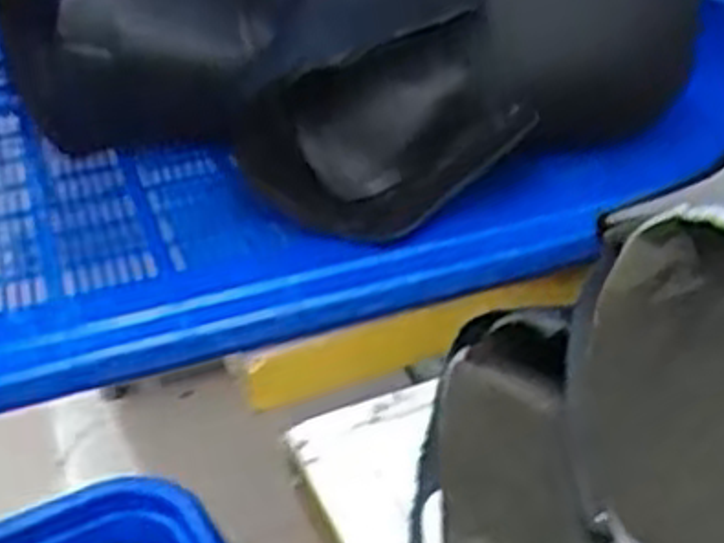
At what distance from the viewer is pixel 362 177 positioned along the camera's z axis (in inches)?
29.58

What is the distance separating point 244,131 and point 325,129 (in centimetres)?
5.6

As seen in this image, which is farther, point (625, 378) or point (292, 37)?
point (292, 37)

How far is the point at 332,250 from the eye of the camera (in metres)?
0.70

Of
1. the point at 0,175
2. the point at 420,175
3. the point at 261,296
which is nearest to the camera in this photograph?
the point at 261,296

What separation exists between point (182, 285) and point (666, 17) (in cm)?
35.6

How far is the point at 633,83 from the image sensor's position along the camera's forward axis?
0.77 m

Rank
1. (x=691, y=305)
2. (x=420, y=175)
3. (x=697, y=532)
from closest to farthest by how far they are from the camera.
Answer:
1. (x=697, y=532)
2. (x=691, y=305)
3. (x=420, y=175)

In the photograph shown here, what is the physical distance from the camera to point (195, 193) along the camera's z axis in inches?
33.29

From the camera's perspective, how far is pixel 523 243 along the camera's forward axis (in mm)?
710

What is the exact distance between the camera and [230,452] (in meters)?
1.86

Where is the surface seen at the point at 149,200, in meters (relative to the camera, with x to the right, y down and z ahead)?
(-0.141, -0.047, 0.820)

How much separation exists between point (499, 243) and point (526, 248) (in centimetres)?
1.7

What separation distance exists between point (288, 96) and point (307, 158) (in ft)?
0.14

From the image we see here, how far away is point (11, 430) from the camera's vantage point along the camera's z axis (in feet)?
6.49

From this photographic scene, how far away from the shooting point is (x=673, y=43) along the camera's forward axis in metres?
0.78

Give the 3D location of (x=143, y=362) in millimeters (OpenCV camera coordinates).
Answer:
(-115, 48, 659)

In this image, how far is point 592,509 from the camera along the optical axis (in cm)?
49.6

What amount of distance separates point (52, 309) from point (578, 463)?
1.034ft

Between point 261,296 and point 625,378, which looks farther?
point 261,296

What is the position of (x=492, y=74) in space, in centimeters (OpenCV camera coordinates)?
(8.1, -12.3, 75.6)

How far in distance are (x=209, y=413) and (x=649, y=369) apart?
1385mm
